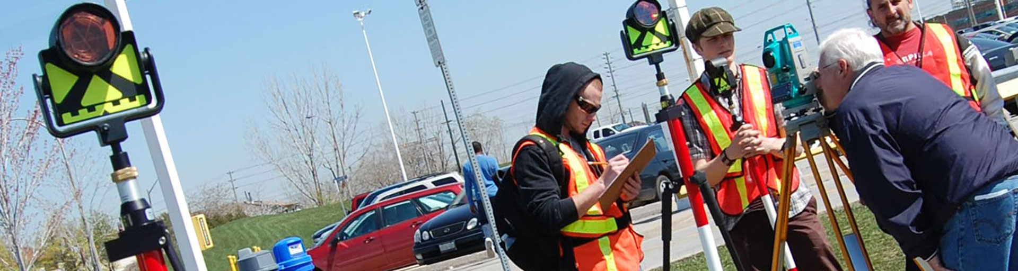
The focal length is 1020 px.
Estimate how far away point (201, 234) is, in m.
6.82
